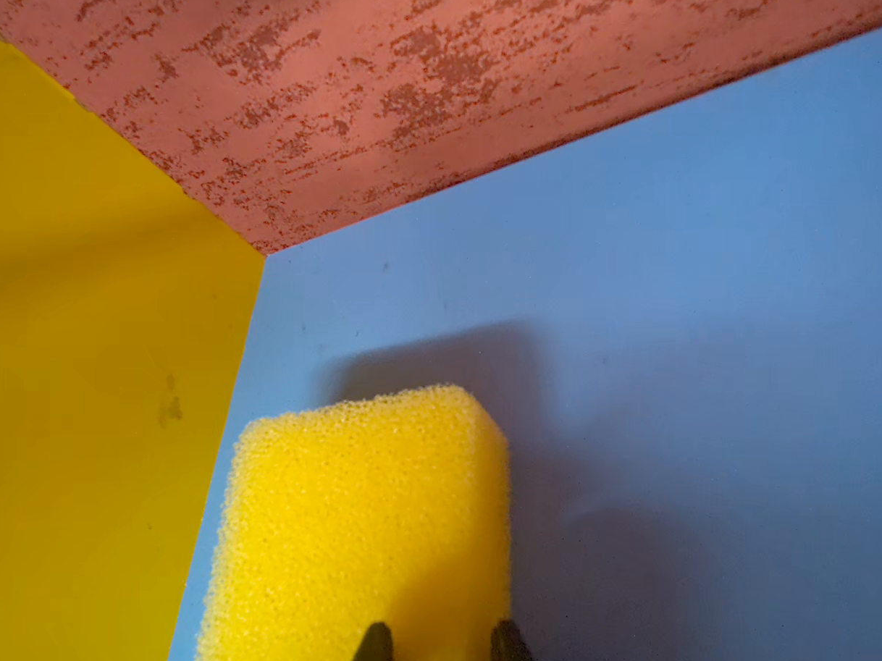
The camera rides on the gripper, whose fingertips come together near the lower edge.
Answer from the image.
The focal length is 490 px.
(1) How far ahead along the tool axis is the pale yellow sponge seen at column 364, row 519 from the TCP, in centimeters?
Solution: Looks like 1.5 centimeters.
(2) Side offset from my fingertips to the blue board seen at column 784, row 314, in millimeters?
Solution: Approximately 78 millimeters to the right.
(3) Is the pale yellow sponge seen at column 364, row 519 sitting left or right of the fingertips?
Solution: Left, that's it.
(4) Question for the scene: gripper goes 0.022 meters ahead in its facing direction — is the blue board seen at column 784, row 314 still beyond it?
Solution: Yes
